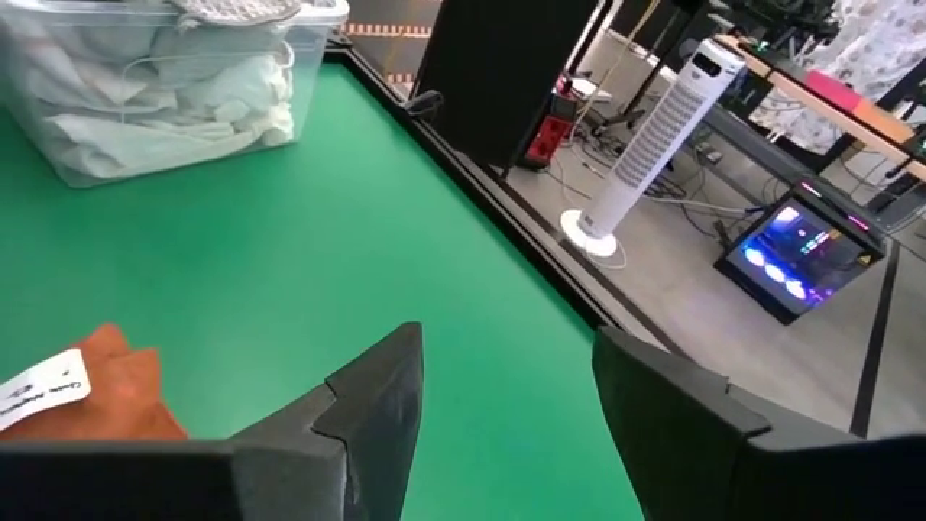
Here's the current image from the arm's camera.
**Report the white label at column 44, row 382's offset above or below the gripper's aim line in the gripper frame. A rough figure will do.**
down 0.08 m

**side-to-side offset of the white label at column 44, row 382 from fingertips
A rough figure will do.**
left 0.22 m

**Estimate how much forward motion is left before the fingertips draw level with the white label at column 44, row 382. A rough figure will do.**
0.10 m

